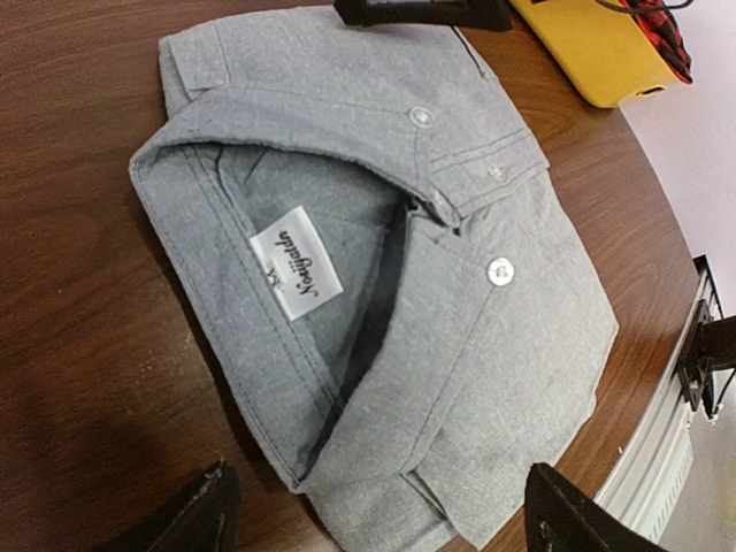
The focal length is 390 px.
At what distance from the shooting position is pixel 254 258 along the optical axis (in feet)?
0.42

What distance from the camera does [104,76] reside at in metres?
0.14

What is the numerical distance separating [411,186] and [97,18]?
205 mm

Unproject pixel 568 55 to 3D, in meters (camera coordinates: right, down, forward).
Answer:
(0.228, -0.276, 0.367)

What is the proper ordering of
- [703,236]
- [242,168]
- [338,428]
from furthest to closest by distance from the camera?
[703,236] > [242,168] > [338,428]

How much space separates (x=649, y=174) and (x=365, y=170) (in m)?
0.52

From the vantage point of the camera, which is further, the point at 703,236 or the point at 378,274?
the point at 703,236

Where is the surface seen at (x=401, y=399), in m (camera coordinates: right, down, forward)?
(0.008, 0.039, 0.131)

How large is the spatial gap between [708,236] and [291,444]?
0.70 metres

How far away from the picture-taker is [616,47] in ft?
1.03

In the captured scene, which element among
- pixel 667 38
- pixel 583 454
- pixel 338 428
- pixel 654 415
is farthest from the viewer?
pixel 667 38

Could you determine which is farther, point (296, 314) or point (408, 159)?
point (408, 159)

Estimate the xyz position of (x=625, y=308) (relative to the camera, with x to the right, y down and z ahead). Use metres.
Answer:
(0.221, 0.019, 0.297)

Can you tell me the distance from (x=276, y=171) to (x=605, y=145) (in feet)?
1.36

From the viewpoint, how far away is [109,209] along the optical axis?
130 mm

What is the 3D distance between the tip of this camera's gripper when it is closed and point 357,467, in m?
0.03

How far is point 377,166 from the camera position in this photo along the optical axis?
0.14 m

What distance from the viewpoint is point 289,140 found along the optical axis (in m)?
0.13

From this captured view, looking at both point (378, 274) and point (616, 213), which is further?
point (616, 213)

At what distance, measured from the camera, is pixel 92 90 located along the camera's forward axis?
135 millimetres

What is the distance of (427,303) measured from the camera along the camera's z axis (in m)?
0.14

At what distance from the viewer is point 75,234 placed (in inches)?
4.76

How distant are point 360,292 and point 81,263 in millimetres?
112

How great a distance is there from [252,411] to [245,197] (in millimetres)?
77

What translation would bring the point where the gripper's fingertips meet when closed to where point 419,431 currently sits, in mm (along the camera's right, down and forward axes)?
(14, 0, 41)

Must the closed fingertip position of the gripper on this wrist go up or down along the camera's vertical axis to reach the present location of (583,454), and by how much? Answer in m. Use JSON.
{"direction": "down", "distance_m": 0.061}

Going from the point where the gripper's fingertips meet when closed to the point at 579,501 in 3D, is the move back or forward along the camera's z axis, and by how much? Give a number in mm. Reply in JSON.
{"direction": "back", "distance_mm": 25}
